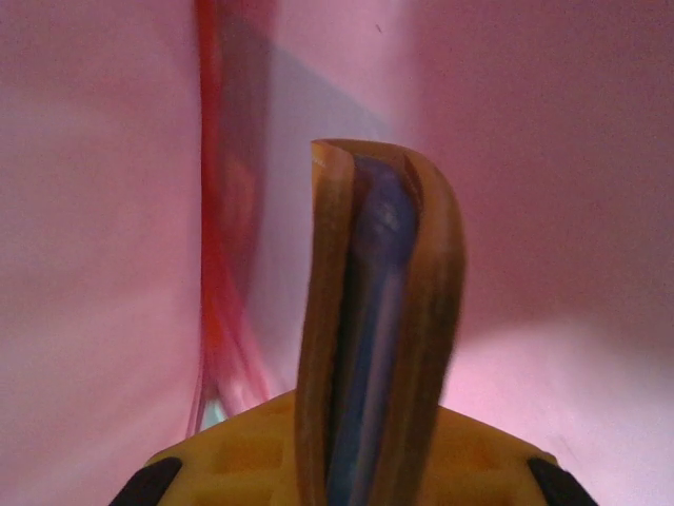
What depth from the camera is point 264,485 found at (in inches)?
2.24

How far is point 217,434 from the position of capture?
71 millimetres

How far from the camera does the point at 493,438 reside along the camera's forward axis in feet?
0.23

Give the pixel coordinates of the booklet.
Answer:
[379,316]

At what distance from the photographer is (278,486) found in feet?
0.19
